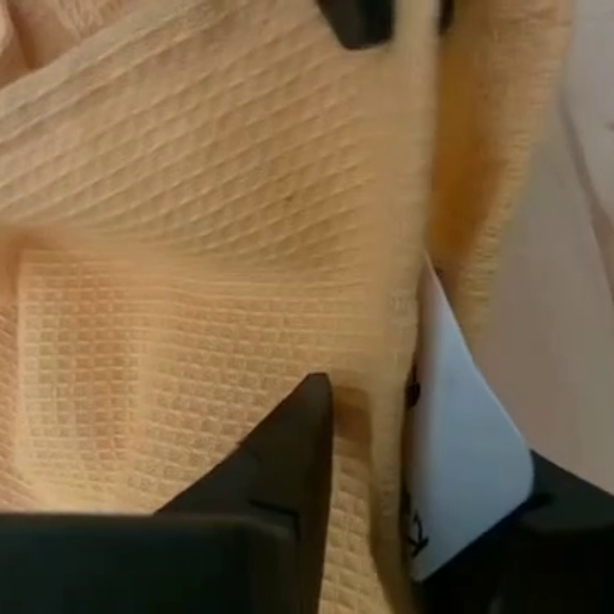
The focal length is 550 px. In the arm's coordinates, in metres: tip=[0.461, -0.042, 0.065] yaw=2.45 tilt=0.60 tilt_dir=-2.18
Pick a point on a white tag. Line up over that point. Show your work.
White tag: pixel (456, 461)
Spot straight below the gripper: (364, 408)
Error right in the picture: about 0.011 m
Error up in the picture: about -0.010 m
Picture right, in the arm's axes = (cos(yaw), sin(yaw)) = (cos(2.45), sin(2.45)) = (-0.770, 0.638)
Picture up, in the arm's axes = (-sin(yaw), cos(yaw)) = (-0.638, -0.770)
Move = error right * picture right + error up * picture up = 0.011 * (-0.770, 0.638) + (-0.010) * (-0.638, -0.770) = (-0.002, 0.015) m
New position = tip + move = (0.461, -0.042) + (-0.002, 0.015) = (0.459, -0.027) m
Distance to move = sqrt((-0.002)^2 + 0.015^2) = 0.015 m
Already lined up (within 0.02 m)? 0.015 < 0.02, so yes
